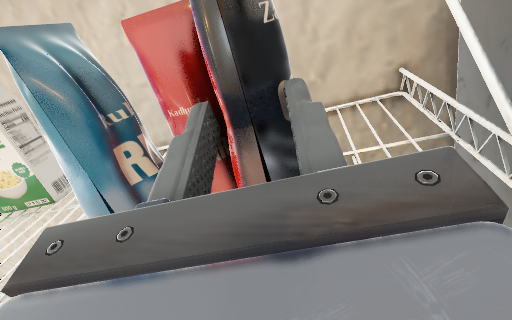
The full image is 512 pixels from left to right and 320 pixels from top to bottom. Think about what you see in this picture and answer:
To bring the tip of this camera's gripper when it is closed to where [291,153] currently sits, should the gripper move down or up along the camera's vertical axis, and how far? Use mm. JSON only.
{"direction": "down", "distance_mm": 25}

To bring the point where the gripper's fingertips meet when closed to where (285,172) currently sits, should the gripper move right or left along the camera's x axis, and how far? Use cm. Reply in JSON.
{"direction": "right", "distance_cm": 2.0}

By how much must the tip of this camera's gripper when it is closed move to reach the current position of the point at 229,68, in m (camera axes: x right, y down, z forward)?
(-0.010, -0.015, -0.018)

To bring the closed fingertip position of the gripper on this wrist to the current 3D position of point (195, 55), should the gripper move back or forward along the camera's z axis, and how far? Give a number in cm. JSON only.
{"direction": "forward", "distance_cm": 3.5}

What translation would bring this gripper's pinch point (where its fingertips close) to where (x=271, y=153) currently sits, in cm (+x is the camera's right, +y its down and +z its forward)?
(1.2, 2.5, 0.3)

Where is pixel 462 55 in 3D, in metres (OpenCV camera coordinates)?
(0.245, -0.124, 0.332)

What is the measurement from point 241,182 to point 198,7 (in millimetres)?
98

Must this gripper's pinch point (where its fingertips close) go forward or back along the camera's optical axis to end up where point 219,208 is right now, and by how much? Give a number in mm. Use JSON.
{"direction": "back", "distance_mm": 85}

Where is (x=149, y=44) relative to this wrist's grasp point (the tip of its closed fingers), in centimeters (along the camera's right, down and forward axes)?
(-6.8, -4.8, 3.2)

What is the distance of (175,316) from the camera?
1.95 inches

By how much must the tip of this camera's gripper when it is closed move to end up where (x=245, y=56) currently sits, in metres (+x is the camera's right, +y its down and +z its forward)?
(-0.002, -0.020, -0.020)

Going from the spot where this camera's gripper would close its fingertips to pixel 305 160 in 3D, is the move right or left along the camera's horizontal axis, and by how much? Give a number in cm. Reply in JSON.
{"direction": "right", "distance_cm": 1.9}

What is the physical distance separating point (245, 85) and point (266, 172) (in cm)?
12.1

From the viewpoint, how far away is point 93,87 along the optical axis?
19.9 cm

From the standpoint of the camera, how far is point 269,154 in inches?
6.15

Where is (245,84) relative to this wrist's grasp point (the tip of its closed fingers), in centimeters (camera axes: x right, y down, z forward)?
(-0.2, -0.8, -1.5)

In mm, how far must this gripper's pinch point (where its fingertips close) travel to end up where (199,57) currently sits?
65

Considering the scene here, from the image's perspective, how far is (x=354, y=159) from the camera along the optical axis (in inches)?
19.21

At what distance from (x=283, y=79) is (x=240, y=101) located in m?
0.028

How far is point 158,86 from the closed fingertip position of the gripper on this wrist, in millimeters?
76
